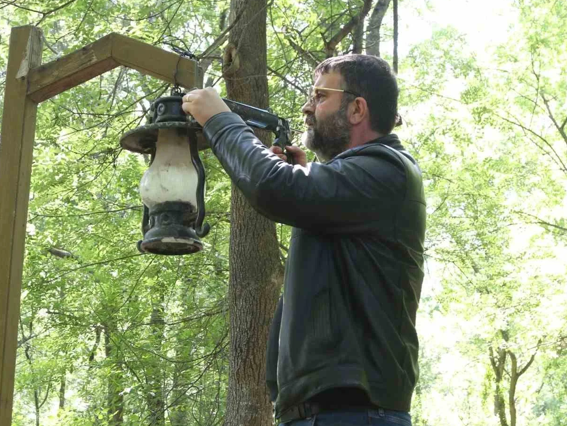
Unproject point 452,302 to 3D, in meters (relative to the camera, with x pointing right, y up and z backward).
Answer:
(3.19, -1.68, -15.19)

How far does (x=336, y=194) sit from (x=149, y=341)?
5.69m

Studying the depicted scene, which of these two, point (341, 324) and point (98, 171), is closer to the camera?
point (341, 324)

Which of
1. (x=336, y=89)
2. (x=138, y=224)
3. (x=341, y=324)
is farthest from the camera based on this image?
(x=138, y=224)

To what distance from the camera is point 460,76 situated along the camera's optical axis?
11538mm

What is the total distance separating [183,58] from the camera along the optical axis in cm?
226

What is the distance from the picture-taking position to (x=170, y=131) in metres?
2.03

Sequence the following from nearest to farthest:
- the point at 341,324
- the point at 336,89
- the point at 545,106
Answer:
the point at 341,324, the point at 336,89, the point at 545,106

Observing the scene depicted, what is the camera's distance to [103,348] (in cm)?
1013

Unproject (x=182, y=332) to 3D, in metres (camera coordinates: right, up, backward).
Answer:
(-0.84, -0.99, -6.68)

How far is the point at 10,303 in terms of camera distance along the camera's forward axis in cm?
226

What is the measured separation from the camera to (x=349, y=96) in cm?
199

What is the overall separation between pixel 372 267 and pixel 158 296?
18.6 feet

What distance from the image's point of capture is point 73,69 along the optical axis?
2338mm

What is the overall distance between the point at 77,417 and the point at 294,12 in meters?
4.55

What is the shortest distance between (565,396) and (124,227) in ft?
62.0

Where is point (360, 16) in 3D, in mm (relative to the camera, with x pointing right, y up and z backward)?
(522, 1331, -5463)

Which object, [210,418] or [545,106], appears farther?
[545,106]

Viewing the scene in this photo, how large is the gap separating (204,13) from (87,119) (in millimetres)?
2729

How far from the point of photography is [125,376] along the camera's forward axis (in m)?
7.27

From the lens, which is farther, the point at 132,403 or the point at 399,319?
the point at 132,403

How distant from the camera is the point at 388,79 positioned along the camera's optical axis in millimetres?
2013

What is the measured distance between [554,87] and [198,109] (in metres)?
10.0
